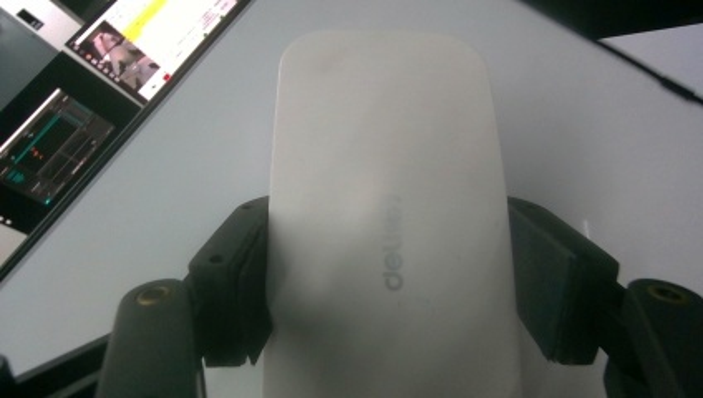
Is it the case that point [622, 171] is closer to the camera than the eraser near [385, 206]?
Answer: nope
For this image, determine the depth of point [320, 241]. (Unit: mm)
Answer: Point [320, 241] is at a depth of 88 mm.
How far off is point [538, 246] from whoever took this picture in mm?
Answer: Point [538, 246] has a depth from the camera of 80 mm.
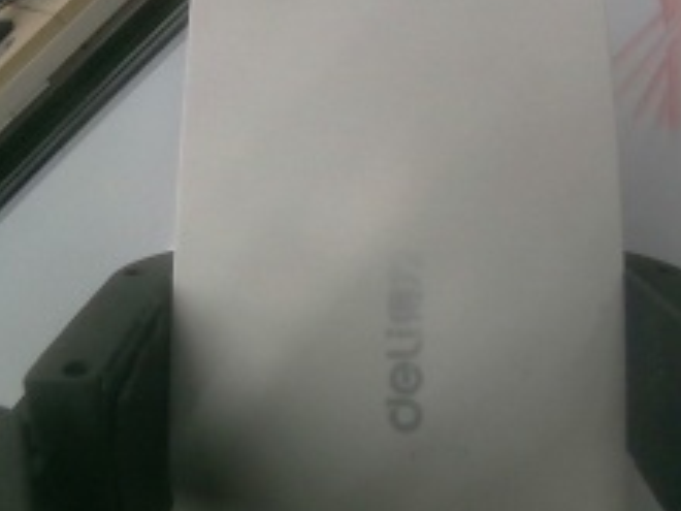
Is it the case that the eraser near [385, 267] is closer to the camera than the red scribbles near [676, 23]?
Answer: yep
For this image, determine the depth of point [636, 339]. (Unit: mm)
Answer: Point [636, 339] is at a depth of 89 mm.
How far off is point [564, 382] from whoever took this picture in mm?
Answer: Point [564, 382] has a depth from the camera of 89 mm.
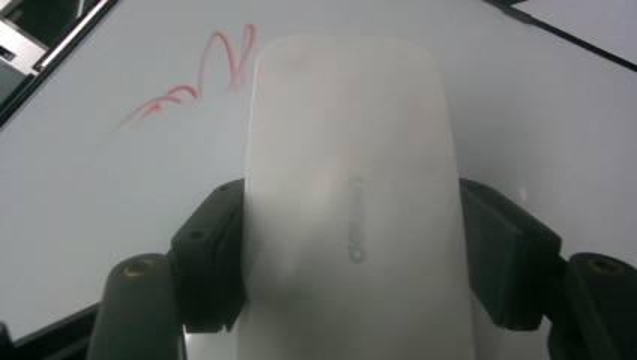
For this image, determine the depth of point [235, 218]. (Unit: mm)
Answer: Point [235, 218] is at a depth of 82 mm.
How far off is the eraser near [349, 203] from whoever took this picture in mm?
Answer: The eraser near [349, 203] has a depth from the camera of 89 mm.
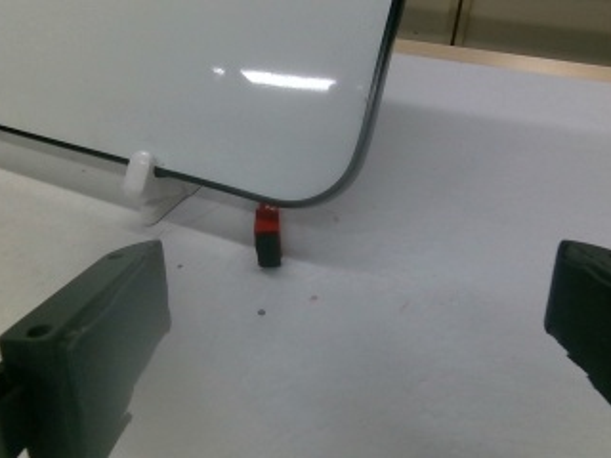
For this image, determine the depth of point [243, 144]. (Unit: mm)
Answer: Point [243, 144] is at a depth of 180 mm.
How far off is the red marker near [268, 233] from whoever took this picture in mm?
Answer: The red marker near [268, 233] has a depth from the camera of 176 mm.
